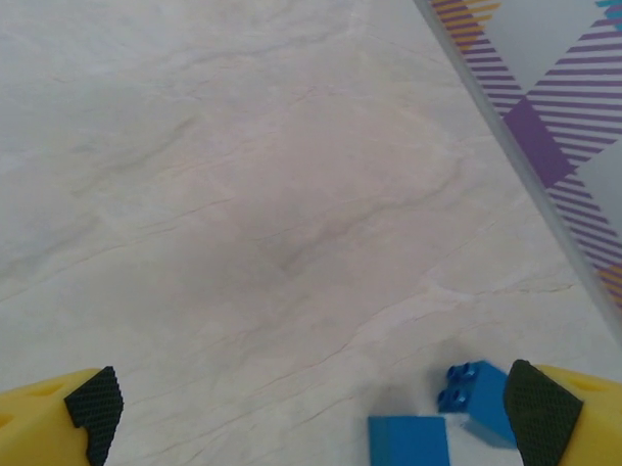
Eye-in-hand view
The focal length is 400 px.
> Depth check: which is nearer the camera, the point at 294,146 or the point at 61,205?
The point at 61,205 is nearer the lens.
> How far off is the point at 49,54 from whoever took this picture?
Maybe 28.7 centimeters.
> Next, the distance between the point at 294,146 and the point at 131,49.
roughly 14.7 centimeters
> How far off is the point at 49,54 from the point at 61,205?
About 12.6 centimeters apart.
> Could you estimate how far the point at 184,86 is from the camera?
It's 30.0 centimeters away.
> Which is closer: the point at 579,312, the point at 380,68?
The point at 579,312 sits closer.
